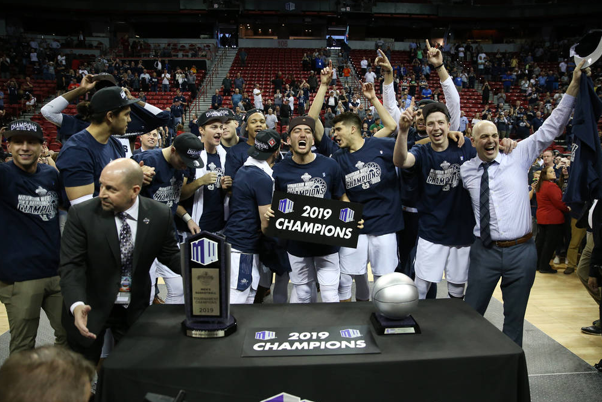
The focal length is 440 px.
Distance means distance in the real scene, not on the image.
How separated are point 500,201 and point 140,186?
2512mm

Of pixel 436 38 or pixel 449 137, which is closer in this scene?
pixel 449 137

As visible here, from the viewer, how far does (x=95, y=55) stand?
24946 millimetres

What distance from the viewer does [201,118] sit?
4.51 meters

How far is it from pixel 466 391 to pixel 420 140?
9.84ft

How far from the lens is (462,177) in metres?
3.55

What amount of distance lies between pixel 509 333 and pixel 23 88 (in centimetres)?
2066

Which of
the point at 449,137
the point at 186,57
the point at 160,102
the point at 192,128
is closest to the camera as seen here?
the point at 449,137

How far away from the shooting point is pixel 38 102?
19.3 metres

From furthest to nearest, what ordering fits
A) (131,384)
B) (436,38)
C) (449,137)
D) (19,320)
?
(436,38)
(449,137)
(19,320)
(131,384)

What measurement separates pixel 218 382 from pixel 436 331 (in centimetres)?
106

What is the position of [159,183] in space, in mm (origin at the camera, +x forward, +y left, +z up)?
(3600, 1148, 144)

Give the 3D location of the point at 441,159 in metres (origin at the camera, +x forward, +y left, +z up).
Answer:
(3.70, -1.17, 0.35)

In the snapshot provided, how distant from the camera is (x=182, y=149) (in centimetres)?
341

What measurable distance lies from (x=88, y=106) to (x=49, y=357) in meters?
2.66

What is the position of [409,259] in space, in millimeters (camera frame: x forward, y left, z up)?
(5101, -1250, -675)

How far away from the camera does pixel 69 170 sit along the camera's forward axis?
2.89m

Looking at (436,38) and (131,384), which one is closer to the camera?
(131,384)

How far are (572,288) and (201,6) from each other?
1121 inches

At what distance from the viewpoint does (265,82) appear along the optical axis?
74.0ft

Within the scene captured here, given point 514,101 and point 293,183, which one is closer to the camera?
point 293,183

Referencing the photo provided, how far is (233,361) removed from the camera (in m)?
1.89

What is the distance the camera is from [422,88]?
19.8m
